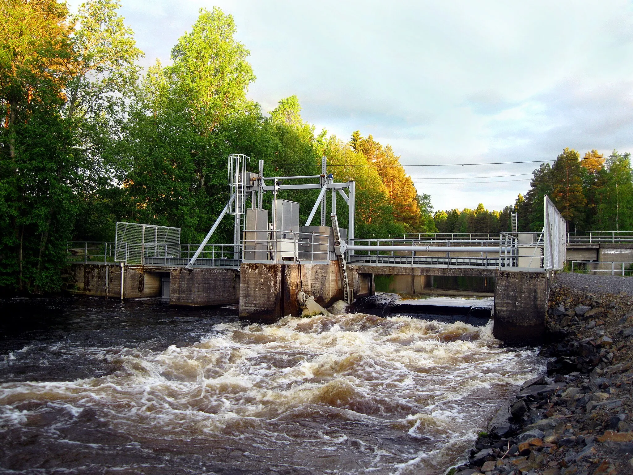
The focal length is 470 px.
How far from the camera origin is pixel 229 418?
7473 mm

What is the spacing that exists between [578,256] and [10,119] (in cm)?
4026

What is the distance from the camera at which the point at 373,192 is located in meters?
41.2

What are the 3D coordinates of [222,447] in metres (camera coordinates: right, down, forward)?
(-1.28, 2.87, 6.42)

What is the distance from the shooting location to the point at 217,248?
3300cm

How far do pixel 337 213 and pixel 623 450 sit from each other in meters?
32.7

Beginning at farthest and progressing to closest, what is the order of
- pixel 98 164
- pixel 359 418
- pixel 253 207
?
1. pixel 98 164
2. pixel 253 207
3. pixel 359 418

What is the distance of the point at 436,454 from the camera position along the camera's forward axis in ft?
20.3

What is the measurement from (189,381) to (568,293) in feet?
39.3

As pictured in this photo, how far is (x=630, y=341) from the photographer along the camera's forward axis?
8.70 metres

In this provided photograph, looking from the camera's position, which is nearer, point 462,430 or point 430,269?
point 462,430

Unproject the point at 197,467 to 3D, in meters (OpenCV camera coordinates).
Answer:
(-1.48, 2.85, 5.84)

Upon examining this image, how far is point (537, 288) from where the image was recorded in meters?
13.3

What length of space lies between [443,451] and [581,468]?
2284 millimetres

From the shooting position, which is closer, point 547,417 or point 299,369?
point 547,417

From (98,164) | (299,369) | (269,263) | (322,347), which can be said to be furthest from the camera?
(98,164)

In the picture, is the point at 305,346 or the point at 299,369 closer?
the point at 299,369

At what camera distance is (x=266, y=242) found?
56.0 feet

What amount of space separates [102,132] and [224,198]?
871 centimetres

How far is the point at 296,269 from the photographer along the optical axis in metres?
17.4

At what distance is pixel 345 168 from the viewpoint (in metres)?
42.6

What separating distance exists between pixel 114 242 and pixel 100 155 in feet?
15.5

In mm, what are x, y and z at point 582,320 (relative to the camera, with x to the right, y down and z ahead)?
(6869, 2143, 12141)
